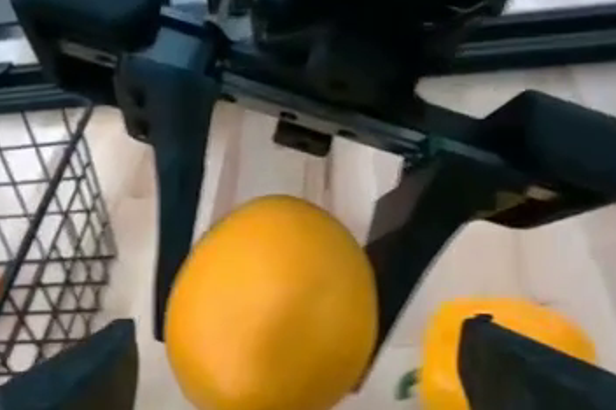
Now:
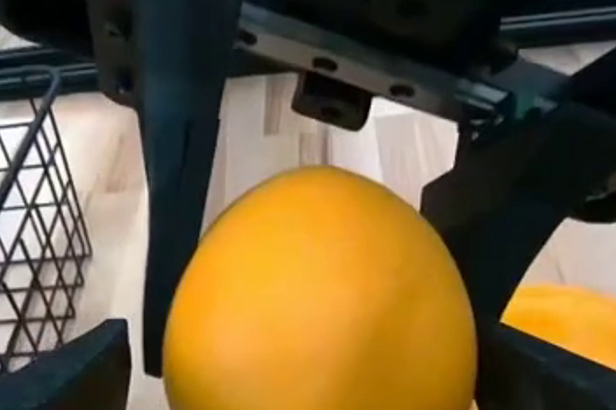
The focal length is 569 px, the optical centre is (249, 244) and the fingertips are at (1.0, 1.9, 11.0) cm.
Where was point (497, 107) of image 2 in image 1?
[419, 146]
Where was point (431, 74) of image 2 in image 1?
[367, 122]
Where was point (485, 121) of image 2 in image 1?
[411, 155]
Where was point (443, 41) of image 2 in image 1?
[368, 103]
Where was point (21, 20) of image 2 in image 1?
[66, 80]
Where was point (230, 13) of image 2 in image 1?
[209, 95]
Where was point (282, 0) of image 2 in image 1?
[255, 70]
